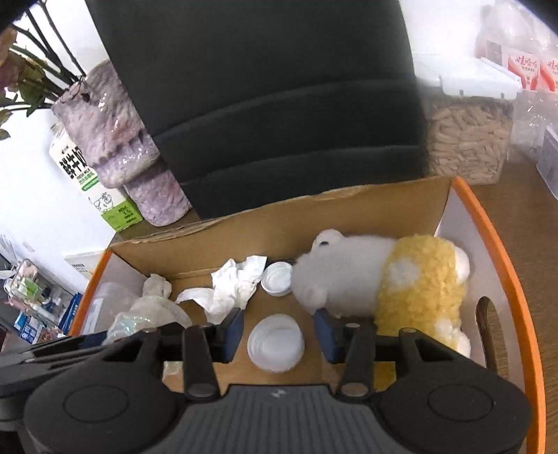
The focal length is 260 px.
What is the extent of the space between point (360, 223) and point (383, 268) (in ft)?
0.154

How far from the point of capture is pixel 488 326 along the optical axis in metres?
0.108

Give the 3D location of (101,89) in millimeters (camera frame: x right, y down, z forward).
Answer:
(-189, -171, 185)

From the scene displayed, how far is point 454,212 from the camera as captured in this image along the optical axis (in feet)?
0.483

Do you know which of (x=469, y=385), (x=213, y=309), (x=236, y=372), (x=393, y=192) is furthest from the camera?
(x=213, y=309)

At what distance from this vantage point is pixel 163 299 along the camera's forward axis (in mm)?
183

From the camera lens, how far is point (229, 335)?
0.331 feet

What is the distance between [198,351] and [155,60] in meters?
0.231

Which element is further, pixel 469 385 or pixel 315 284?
pixel 315 284

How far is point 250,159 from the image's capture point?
0.784ft

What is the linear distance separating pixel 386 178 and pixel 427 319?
149mm

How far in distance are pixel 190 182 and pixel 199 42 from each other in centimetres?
15.6

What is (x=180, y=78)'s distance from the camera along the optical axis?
0.576 ft

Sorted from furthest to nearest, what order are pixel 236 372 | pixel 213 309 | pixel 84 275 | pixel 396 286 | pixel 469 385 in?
pixel 84 275, pixel 213 309, pixel 236 372, pixel 396 286, pixel 469 385

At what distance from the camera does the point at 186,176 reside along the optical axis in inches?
10.52

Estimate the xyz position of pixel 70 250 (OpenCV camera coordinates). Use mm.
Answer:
(-822, -6, 779)

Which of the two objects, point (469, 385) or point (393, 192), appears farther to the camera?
point (393, 192)

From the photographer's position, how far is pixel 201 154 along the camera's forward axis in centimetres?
24.2

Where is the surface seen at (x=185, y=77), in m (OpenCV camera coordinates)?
(-0.081, -0.150, 0.175)

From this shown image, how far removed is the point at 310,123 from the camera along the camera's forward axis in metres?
0.198

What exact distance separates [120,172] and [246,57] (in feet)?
0.643

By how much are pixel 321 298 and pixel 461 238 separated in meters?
0.103

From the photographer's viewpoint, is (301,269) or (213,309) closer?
(301,269)
